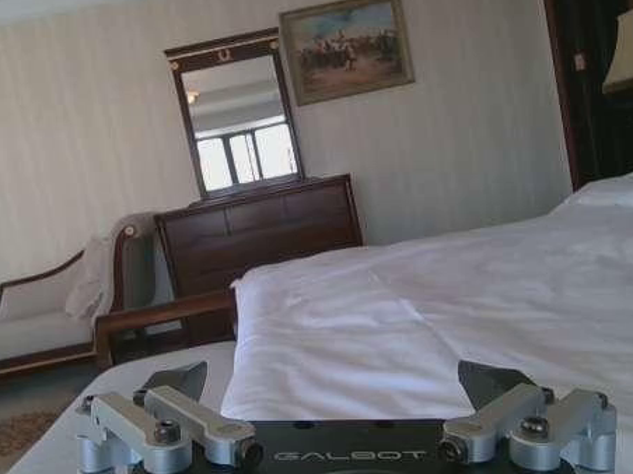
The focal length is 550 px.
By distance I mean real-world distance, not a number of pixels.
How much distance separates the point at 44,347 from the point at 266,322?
7.876ft

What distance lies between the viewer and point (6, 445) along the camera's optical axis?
93.99 inches

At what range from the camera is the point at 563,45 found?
143.44 inches

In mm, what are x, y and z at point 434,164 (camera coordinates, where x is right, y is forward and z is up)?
(799, 3765, 492)

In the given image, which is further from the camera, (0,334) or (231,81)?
(231,81)

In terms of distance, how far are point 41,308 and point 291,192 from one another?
1.753 m

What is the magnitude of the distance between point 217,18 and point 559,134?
2426 millimetres

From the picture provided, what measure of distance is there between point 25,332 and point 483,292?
9.333 ft

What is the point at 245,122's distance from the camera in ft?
11.806

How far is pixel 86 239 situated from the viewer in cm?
359.9

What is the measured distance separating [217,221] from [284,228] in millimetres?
390

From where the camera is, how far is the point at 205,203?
3.245 meters

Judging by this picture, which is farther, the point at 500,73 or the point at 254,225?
the point at 500,73

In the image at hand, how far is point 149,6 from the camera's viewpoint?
354.0cm

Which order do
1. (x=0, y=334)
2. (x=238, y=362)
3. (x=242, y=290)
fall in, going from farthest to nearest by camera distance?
(x=0, y=334)
(x=242, y=290)
(x=238, y=362)

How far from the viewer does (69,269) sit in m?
3.446

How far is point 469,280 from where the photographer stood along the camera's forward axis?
40.95 inches

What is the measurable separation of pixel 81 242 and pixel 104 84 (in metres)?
1.041

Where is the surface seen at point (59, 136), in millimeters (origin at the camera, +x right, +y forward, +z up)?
(-1668, 3545, 655)

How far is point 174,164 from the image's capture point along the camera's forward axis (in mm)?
3619

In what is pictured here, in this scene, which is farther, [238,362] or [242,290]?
[242,290]

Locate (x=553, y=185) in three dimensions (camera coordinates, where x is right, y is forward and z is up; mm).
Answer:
(1635, 3843, 357)

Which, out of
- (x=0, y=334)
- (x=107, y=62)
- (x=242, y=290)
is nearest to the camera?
(x=242, y=290)
